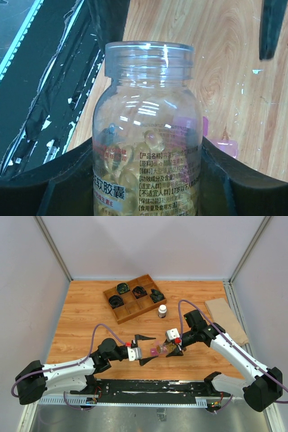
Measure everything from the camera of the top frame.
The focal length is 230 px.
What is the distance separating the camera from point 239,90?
1.103 ft

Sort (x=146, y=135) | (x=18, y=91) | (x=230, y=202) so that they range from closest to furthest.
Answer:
(x=230, y=202), (x=146, y=135), (x=18, y=91)

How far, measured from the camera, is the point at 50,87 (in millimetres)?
324

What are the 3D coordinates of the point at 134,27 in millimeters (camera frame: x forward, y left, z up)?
(351, 15, 124)

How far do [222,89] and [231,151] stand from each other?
0.092 meters

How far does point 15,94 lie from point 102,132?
27.6cm

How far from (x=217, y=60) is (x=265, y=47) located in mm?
266

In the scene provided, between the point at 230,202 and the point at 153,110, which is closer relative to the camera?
the point at 230,202

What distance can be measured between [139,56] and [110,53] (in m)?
0.014

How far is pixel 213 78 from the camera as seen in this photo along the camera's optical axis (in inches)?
13.32

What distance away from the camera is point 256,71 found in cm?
34.4

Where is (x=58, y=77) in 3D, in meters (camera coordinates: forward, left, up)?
(0.328, 0.119, 0.043)

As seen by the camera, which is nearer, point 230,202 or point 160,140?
point 230,202

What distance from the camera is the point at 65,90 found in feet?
1.066

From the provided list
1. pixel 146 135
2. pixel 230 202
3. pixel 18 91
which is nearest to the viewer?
pixel 230 202

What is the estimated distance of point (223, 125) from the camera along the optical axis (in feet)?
1.062

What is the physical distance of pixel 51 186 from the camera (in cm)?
7.0

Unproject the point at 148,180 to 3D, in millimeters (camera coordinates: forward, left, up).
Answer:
(85, -2, -27)

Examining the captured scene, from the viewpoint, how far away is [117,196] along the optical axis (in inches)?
3.45

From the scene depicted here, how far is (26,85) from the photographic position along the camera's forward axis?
321mm

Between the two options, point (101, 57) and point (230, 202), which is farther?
point (101, 57)

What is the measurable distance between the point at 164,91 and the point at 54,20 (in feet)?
1.042

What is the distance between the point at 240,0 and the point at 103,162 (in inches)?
15.34
